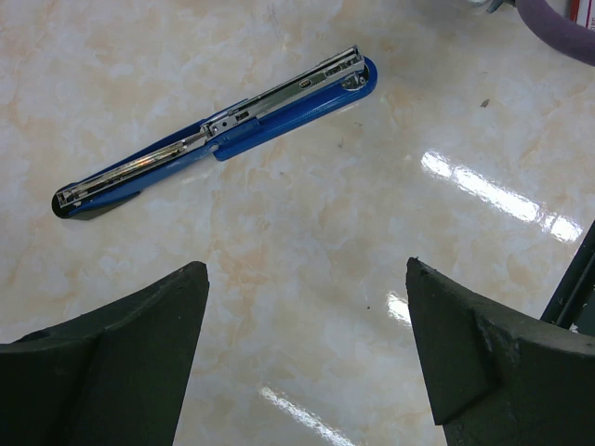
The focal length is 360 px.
Hey, is the blue stapler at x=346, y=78 within 0.4 m of your fingertips right now? (yes/no) yes
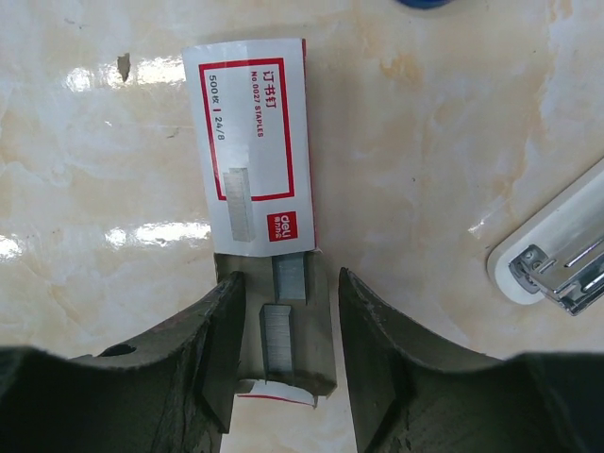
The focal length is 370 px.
Hey, is the box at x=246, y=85 within 0.1 m of your fingertips right now? (yes/no) yes
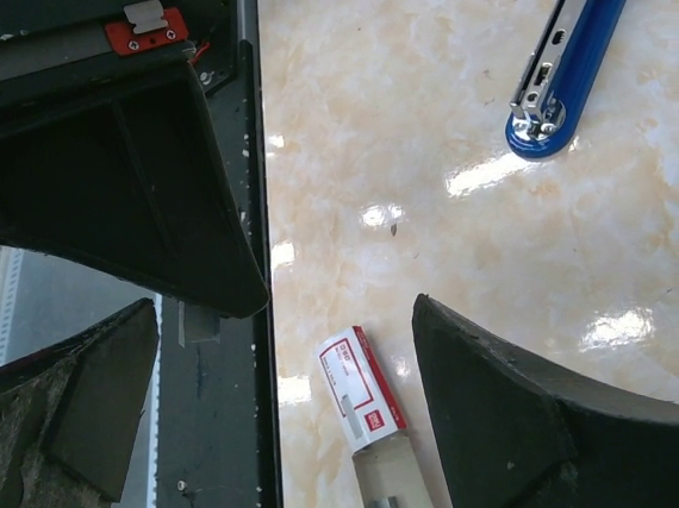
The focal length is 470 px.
Hey, is the blue stapler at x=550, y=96 within 0.09 m of your fingertips right now? (yes/no) no
